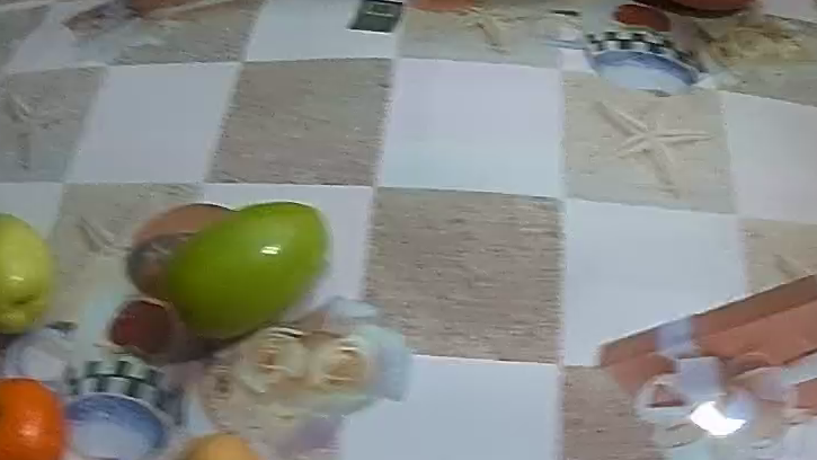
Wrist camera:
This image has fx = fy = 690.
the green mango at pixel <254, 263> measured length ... 5.3 centimeters
